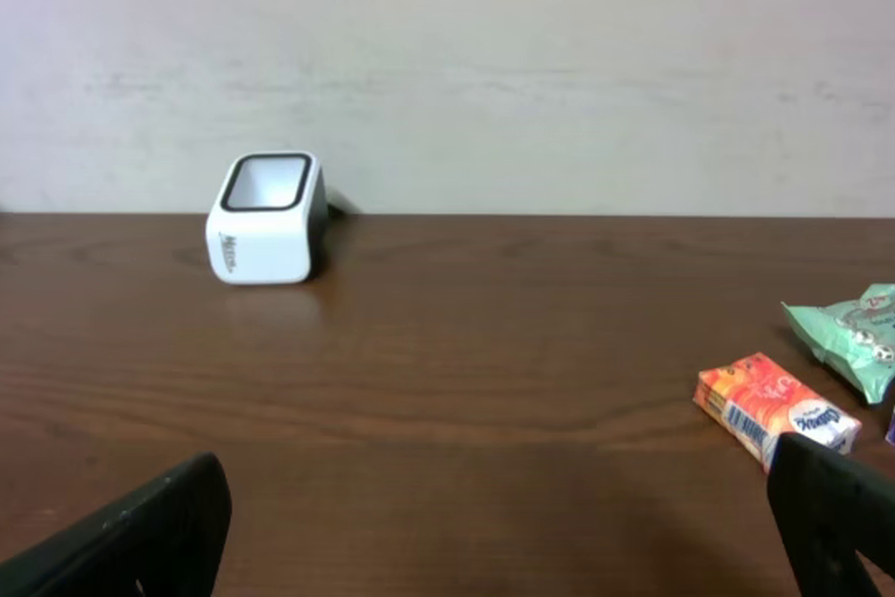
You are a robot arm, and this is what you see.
what's the side-to-side gap from the fingers to the green wipes pack

25.6 cm right.

In the direction the gripper is pointing, how far off is the green wipes pack?

24.3 cm.

